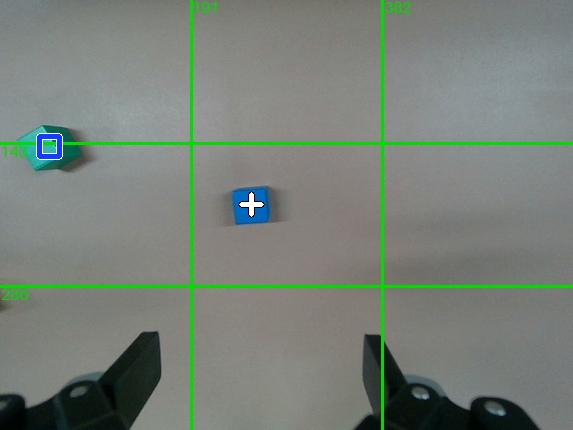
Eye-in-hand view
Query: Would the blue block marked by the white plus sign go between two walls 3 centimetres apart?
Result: nope
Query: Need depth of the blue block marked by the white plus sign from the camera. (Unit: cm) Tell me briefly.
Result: Around 50.0 centimetres.
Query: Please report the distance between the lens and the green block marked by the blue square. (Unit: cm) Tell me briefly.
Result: Somewhere near 48.4 centimetres.
